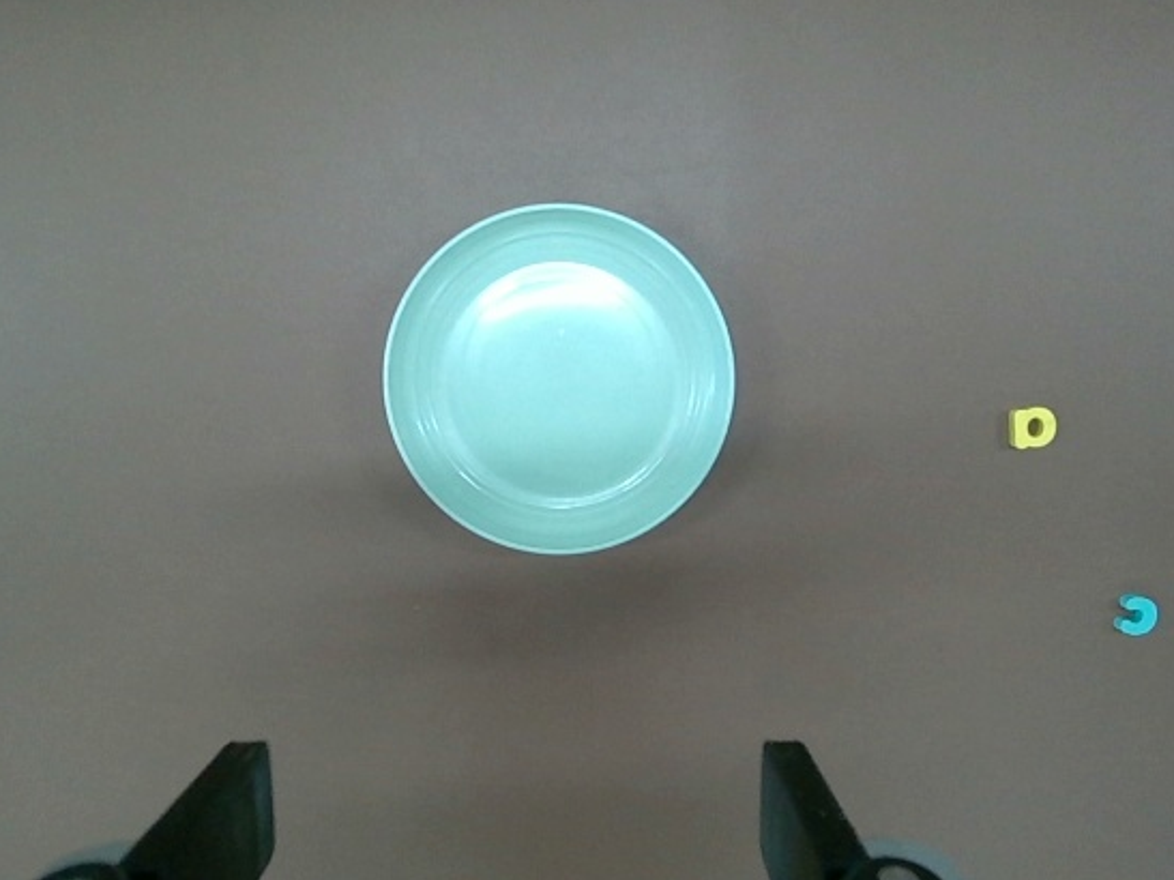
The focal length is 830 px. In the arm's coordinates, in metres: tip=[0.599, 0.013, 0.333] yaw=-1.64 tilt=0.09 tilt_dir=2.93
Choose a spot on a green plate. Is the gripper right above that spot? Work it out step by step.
Green plate: at (561, 376)
Where the gripper would land: (560, 451)
Error right in the image ≈ 0.001 m
Error up in the image ≈ 0.043 m
Image right, in the arm's axes = (cos(yaw), sin(yaw)) = (cos(-1.64), sin(-1.64)) = (-0.069, -0.998)
Image up, in the arm's axes = (-sin(yaw), cos(yaw)) = (0.998, -0.069)
Move = error right × image right + error up × image up = 0.001 × (-0.069, -0.998) + 0.043 × (0.998, -0.069) = (0.043, -0.004) m
Target = tip + move = (0.599, 0.013) + (0.043, -0.004) = (0.642, 0.009) m
Distance to move = √(0.043² + (-0.004)²) = 0.043 m
Lined up (within 0.02 m)? 0.043 ≥ 0.02, so no
